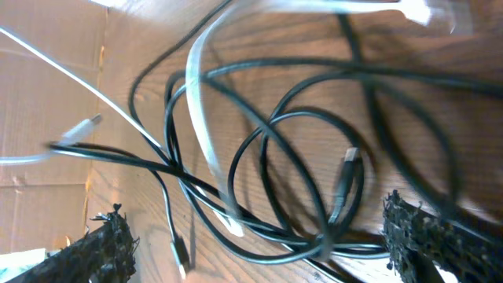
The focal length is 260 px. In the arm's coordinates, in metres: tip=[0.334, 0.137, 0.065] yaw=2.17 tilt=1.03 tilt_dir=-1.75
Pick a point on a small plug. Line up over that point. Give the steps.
Small plug: at (181, 254)
Going straight down, the gripper lands at: (352, 222)
Offset right in the image: about -0.214 m
Offset up in the image: about -0.051 m
Image right, in the arm's axes = (cos(yaw), sin(yaw)) = (cos(2.17), sin(2.17)) = (-0.564, 0.826)
Image up, in the arm's axes = (-sin(yaw), cos(yaw)) = (-0.826, -0.564)
Move = offset right * image right + offset up * image up = -0.214 * (-0.564, 0.826) + (-0.051) * (-0.826, -0.564) = (0.163, -0.148) m
Target = tip + move = (0.334, 0.137) + (0.163, -0.148) = (0.497, -0.011) m
Distance to move = sqrt(0.163^2 + (-0.148)^2) = 0.220 m
Already lined up (within 0.02 m)? 0.220 >= 0.02, so no
